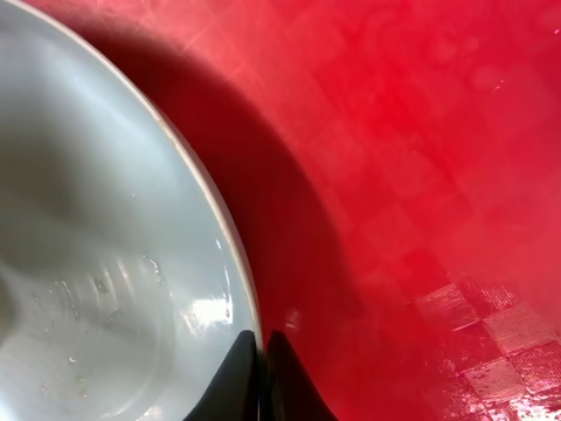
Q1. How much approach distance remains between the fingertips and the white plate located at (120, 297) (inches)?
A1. 0.9 in

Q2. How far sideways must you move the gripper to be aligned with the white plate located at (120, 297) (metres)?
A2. Left 0.044 m

